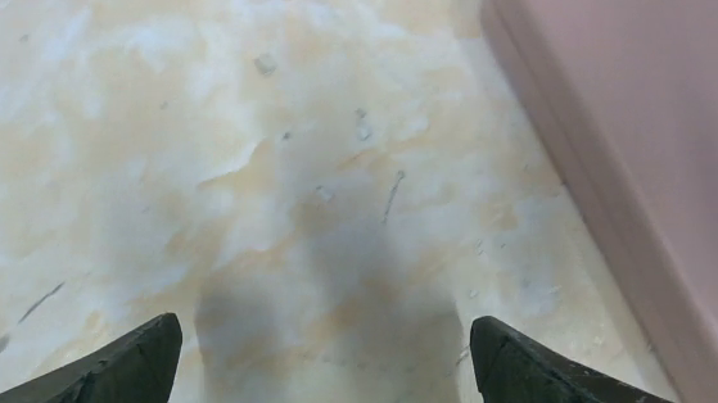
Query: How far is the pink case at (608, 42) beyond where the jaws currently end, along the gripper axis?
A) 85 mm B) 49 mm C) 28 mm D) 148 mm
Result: B) 49 mm
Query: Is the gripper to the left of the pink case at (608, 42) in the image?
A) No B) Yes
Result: B) Yes
